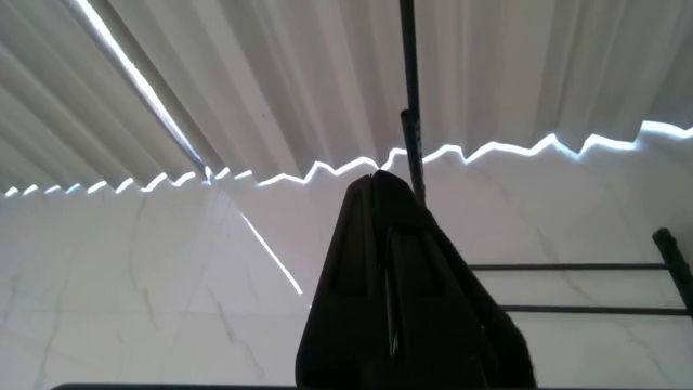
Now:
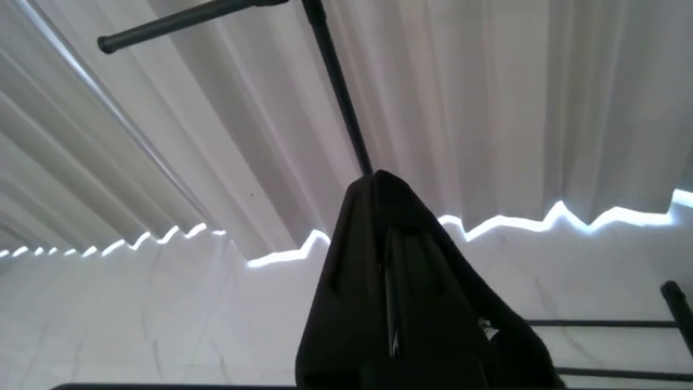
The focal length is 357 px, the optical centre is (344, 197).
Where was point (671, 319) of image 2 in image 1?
[661, 261]
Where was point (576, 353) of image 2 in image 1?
[574, 294]
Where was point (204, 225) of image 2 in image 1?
[192, 174]
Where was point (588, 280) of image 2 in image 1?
[586, 228]
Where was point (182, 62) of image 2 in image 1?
out of view
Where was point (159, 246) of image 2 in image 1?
[144, 193]
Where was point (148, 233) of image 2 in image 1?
[132, 180]
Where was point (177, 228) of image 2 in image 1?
[164, 175]
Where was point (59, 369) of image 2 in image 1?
[39, 319]
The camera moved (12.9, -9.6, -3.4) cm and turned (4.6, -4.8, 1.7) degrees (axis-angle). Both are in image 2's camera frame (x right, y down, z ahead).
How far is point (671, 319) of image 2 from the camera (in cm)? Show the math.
Same point in image 1: (661, 261)
Lens distortion: small
Without the rotation = (661, 261) rotated by (-4.6, 4.8, -1.7) degrees = (728, 287)
Disparity in x = 728 − 671 = 57 px
Pixels from centre = 728 − 344 = 384 px
Depth = (focal length × move right − pixels from centre × move ahead) / disparity = (357 × 12.9 − 384 × (-3.4)) / 57 = (4605.3 − (-1305.6)) / 57 = 5910.9 / 57 = 103.7 cm
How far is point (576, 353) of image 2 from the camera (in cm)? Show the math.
Same point in image 1: (574, 294)
Lens distortion: small
Without the rotation = (574, 294) rotated by (-4.6, 4.8, -1.7) degrees = (629, 325)
Disparity in x = 629 − 576 = 53 px
Pixels from centre = 629 − 344 = 285 px
Depth = (focal length × move right − pixels from centre × move ahead) / disparity = (357 × 12.9 − 285 × (-3.4)) / 53 = (4605.3 − (-969)) / 53 = 5574.3 / 53 = 105.2 cm
